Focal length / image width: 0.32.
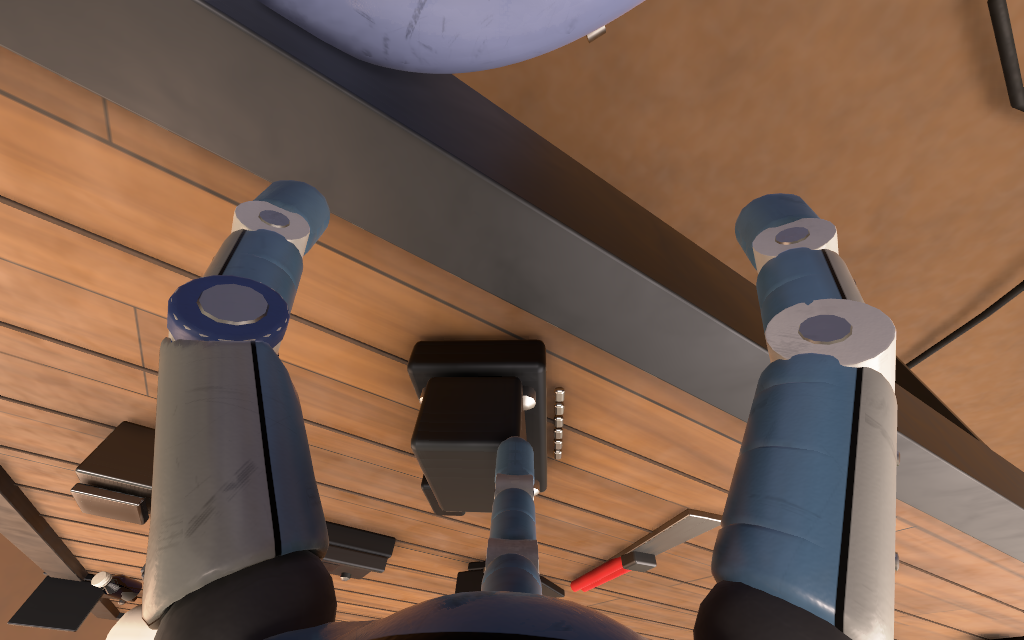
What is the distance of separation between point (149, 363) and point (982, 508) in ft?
2.424

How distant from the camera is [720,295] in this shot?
0.793 feet

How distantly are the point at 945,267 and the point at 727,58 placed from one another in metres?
0.970

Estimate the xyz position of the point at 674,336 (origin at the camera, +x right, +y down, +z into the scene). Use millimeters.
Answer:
(96, 10, 214)

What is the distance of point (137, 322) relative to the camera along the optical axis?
0.826ft

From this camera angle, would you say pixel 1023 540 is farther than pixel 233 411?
Yes

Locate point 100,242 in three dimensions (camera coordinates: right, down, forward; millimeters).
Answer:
(-238, -45, 209)

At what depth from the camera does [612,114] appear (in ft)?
2.806

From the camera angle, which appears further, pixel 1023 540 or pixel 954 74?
pixel 954 74

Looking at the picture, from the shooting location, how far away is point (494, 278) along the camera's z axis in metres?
0.193

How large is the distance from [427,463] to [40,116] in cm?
24.4

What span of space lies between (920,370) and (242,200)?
2072mm

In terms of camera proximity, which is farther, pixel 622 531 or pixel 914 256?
pixel 914 256

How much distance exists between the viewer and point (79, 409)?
1.092 ft

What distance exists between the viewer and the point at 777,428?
5.6 centimetres

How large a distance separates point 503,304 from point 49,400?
43.1 centimetres

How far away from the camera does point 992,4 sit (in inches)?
25.95

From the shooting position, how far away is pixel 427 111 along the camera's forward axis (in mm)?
170

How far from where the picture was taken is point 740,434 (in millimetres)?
304

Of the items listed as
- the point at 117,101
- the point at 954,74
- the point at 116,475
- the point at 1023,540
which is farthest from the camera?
the point at 954,74

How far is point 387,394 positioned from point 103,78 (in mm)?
224

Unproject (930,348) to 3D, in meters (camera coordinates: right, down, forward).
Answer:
(1.447, 0.099, 1.250)

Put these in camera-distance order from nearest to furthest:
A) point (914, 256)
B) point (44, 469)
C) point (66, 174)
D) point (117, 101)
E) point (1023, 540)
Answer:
point (117, 101), point (66, 174), point (1023, 540), point (44, 469), point (914, 256)
